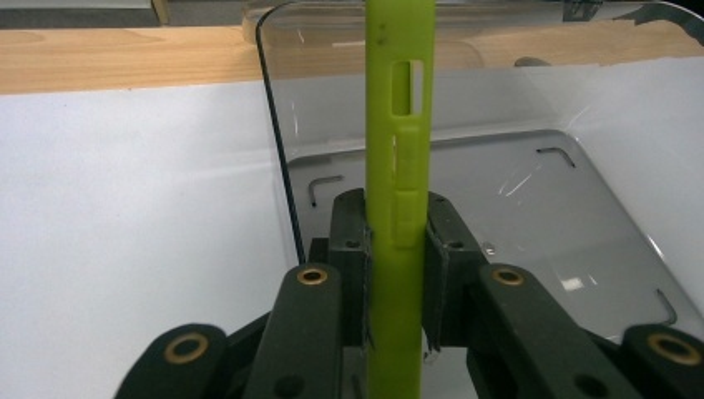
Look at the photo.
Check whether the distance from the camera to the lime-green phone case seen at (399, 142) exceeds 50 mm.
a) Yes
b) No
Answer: a
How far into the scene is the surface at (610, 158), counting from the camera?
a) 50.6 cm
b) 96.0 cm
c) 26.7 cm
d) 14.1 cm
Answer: c
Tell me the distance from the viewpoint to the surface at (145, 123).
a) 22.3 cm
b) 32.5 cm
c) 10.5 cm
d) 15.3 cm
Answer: a
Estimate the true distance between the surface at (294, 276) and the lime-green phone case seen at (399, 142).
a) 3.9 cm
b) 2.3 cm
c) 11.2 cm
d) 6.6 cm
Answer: a
